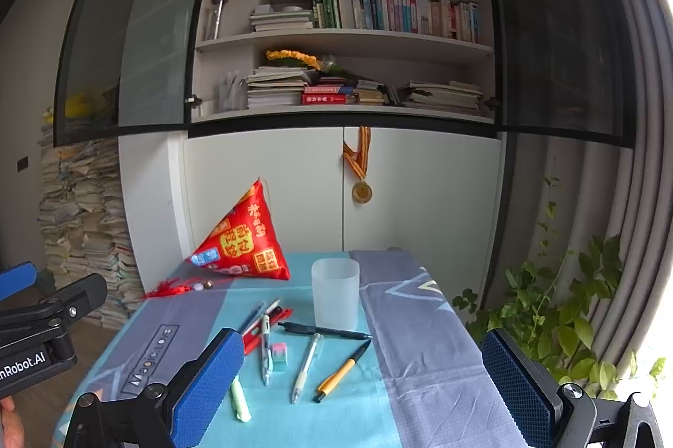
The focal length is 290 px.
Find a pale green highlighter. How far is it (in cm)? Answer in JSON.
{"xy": [239, 398], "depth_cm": 26.8}
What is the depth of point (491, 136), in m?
0.845
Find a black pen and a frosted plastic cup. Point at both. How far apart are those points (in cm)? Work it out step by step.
Black pen: at (325, 331), depth ≈ 40.1 cm
Frosted plastic cup: at (334, 298), depth ≈ 39.1 cm
Difference in the image plane ≈ 5.4 cm
Depth difference = 40.1 − 39.1 = 1.0 cm
Total distance = √(difference in the image plane² + depth difference²) = √(5.4² + 1.0²) = 5.5 cm
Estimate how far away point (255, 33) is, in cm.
66.3
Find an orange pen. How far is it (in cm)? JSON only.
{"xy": [343, 370], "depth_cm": 33.2}
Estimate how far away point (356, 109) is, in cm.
77.7
